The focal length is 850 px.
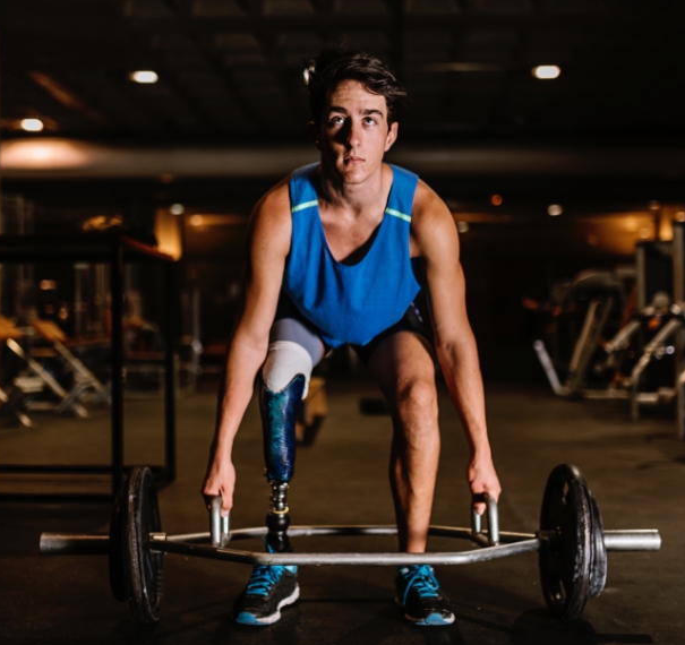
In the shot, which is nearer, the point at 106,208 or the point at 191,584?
the point at 191,584

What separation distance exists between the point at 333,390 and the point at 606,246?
6083 mm

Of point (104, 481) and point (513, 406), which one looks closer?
point (104, 481)

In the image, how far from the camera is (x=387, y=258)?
177 cm

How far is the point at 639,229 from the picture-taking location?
12.4 meters

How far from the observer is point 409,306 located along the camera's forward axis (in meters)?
1.88

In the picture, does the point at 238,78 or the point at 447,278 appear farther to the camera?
the point at 238,78

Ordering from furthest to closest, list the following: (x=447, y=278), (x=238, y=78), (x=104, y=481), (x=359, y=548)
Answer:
(x=238, y=78) > (x=104, y=481) > (x=359, y=548) > (x=447, y=278)

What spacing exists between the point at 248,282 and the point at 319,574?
0.80 metres

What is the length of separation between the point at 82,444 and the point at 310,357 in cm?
316

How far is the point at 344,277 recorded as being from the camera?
1.77 m

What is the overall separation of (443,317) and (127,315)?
584 centimetres

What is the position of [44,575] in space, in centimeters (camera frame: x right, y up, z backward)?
(-74, -63, -212)

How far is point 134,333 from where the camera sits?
9249 millimetres

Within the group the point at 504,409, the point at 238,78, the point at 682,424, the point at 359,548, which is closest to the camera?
the point at 359,548

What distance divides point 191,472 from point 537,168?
581 cm

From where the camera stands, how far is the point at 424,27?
602cm

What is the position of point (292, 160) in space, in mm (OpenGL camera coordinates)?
(-498, 1625, -8505)

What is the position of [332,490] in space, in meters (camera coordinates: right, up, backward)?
(-0.04, -0.63, -3.20)

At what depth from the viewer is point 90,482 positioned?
11.7 feet

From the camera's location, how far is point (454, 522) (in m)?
2.69

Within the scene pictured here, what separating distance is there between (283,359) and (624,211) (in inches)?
419

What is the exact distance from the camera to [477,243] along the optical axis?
1255 cm
